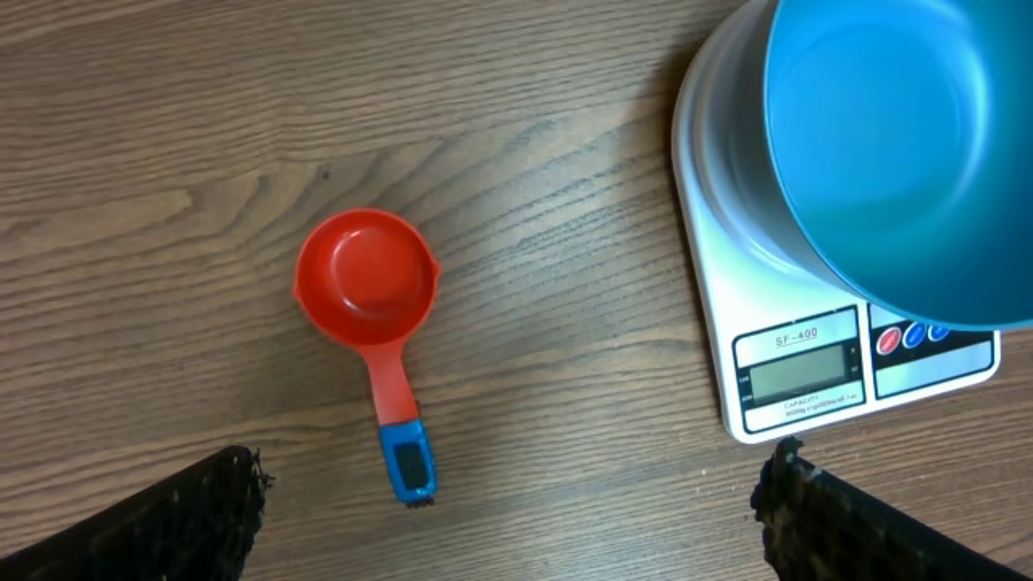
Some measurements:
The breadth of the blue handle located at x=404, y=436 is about twenty-three millimetres.
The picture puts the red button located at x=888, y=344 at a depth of two hundred seventy millimetres.
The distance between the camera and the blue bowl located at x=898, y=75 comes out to two hundred thirty-six millimetres.
